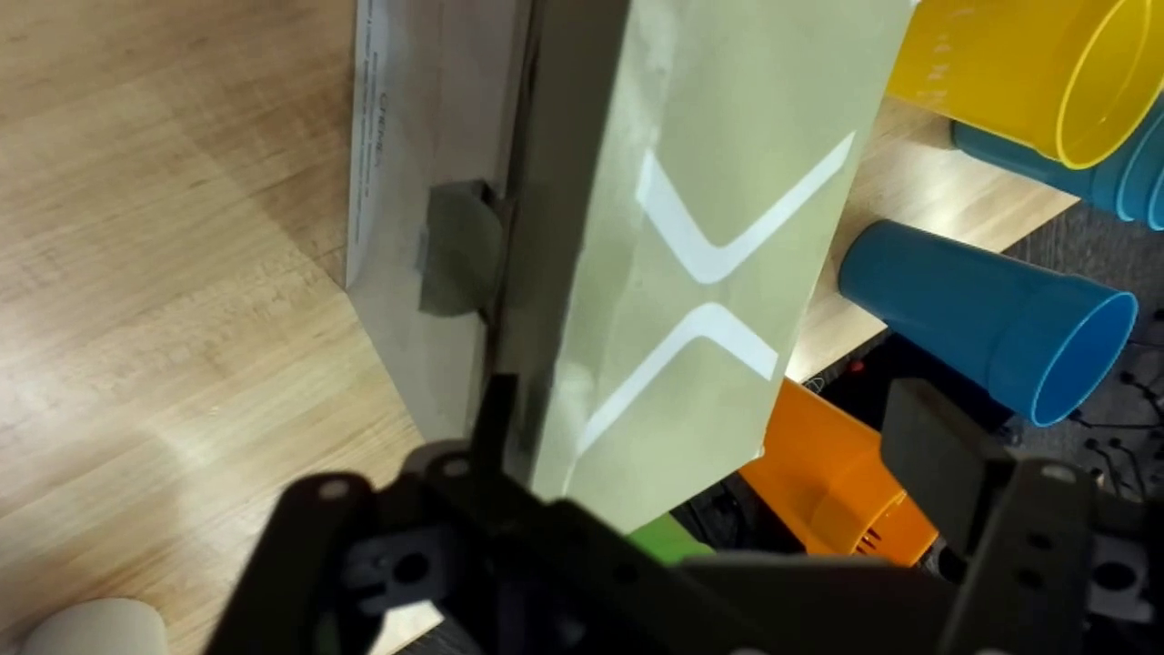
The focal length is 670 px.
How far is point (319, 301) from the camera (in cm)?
30.0
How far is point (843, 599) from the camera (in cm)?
8.7
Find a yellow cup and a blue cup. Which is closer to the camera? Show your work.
Yellow cup: pixel (1037, 69), depth ≈ 29.8 cm
Blue cup: pixel (1024, 326), depth ≈ 37.5 cm
Depths: 29.8 < 37.5
Answer: yellow cup
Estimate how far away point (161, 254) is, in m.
0.26
